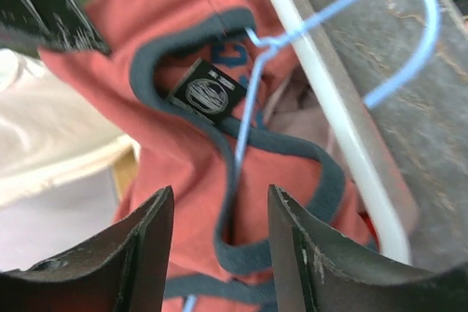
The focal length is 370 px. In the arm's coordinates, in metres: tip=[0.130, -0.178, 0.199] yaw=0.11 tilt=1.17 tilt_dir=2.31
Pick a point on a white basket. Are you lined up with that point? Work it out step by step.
White basket: at (385, 195)
Going straight down, the gripper lands at: (346, 180)
Gap right in the image ≈ 0.017 m
Gap up in the image ≈ -0.006 m
Image right, in the arm's axes = (cos(yaw), sin(yaw)) = (cos(0.11), sin(0.11)) = (0.994, 0.110)
Image up, in the arm's axes = (-sin(yaw), cos(yaw)) = (-0.110, 0.994)
Move = gap right × image right + gap up × image up = 0.017 × (0.994, 0.110) + (-0.006) × (-0.110, 0.994) = (0.018, -0.004) m
Target = tip + move = (0.130, -0.178) + (0.018, -0.004) = (0.148, -0.182) m
Distance to move = √(0.018² + (-0.004)²) = 0.018 m
Lined up (within 0.02 m)? 0.018 < 0.02, so yes
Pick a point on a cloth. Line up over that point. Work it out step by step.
Cloth: at (25, 135)
Going straight down, the gripper lands at: (346, 180)
Gap right in the image ≈ -0.401 m
Gap up in the image ≈ 0.026 m
Image right, in the arm's axes = (cos(yaw), sin(yaw)) = (cos(0.11), sin(0.11)) = (0.994, 0.110)
Image up, in the arm's axes = (-sin(yaw), cos(yaw)) = (-0.110, 0.994)
Move = gap right × image right + gap up × image up = -0.401 × (0.994, 0.110) + 0.026 × (-0.110, 0.994) = (-0.401, -0.018) m
Target = tip + move = (0.130, -0.178) + (-0.401, -0.018) = (-0.271, -0.196) m
Distance to move = √((-0.401)² + (-0.018)²) = 0.401 m
Lined up already (within 0.02 m)? 0.401 ≥ 0.02, so no
